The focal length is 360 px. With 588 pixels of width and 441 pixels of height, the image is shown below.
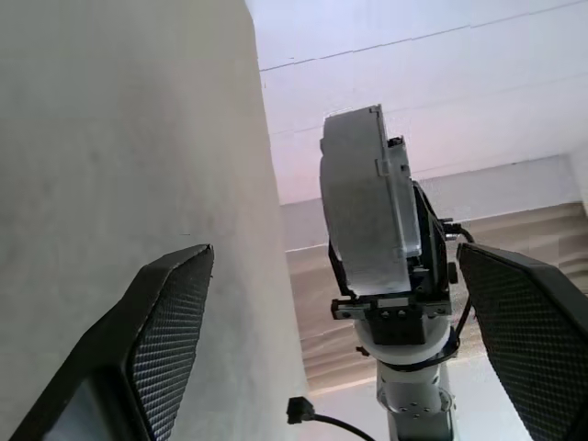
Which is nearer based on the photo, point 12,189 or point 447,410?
point 12,189

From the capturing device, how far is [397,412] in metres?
0.278

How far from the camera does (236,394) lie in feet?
0.935

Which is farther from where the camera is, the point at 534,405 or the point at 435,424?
the point at 435,424

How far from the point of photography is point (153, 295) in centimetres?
6.7

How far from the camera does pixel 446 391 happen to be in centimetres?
27.6

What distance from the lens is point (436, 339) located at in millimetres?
247

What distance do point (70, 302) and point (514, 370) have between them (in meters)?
0.149

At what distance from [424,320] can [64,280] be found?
208 mm

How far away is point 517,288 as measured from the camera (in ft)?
0.248

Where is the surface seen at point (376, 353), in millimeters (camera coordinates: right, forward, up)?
(58, 260, -95)

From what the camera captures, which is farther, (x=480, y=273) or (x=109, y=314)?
(x=480, y=273)

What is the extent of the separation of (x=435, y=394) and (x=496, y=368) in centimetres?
21.4

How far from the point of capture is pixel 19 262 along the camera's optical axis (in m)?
0.123

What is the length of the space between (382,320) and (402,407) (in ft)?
0.287

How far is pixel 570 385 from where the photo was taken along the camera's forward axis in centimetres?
6.1

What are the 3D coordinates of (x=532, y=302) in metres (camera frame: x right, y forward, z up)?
(0.047, 0.071, -0.016)

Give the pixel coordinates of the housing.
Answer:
(364, 216)
